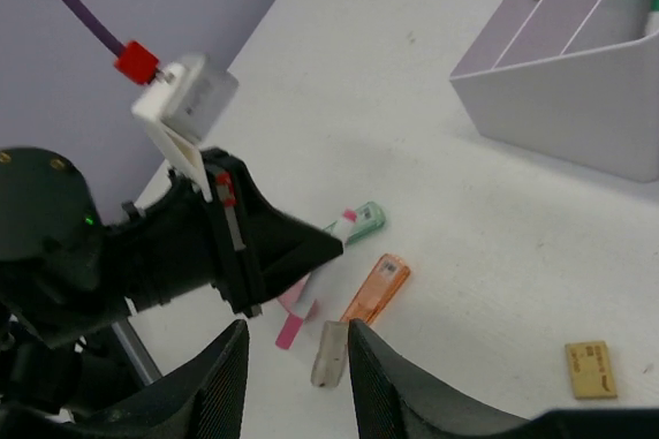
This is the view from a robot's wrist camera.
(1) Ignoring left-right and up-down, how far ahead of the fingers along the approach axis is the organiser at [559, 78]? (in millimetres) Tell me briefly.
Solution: 162 mm ahead.
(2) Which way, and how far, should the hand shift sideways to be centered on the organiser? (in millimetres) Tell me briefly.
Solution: About 147 mm right.
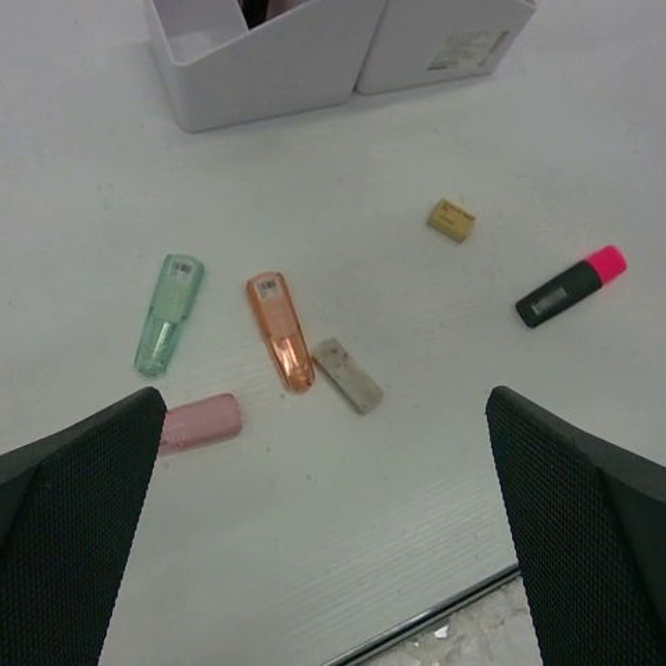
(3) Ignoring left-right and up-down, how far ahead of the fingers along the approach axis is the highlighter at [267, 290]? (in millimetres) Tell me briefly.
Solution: 191 mm ahead.
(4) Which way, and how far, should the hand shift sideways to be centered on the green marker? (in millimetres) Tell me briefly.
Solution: About 103 mm left.
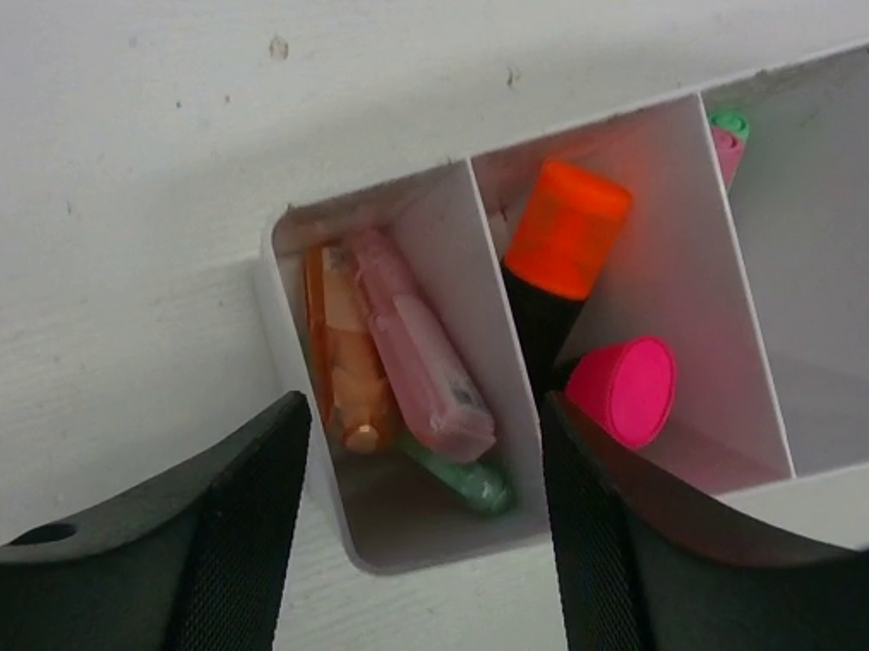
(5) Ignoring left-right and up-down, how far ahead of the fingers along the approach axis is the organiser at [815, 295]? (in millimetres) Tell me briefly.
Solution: 49 mm ahead.
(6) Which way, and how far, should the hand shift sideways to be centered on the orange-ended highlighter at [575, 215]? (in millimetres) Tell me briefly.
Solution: About 41 mm right.
